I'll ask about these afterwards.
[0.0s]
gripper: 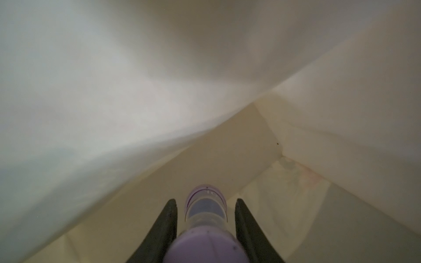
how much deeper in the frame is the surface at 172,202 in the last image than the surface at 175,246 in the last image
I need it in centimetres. 2.2 centimetres
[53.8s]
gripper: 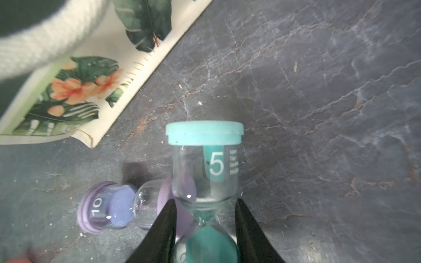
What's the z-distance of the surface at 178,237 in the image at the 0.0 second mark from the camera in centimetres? 6.2 centimetres
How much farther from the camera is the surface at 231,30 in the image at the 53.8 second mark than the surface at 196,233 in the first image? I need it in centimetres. 8.0 centimetres
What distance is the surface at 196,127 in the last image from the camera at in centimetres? 7.7 centimetres
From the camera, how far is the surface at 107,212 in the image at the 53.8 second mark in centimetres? 13.2 centimetres
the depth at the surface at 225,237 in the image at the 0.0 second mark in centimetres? 6.1 centimetres
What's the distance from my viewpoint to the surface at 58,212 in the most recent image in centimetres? 21.3 centimetres
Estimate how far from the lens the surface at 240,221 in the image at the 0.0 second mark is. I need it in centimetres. 7.3 centimetres
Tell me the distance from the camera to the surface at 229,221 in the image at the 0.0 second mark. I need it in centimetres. 8.3 centimetres
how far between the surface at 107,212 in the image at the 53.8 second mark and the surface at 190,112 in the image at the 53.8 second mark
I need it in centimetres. 11.4 centimetres
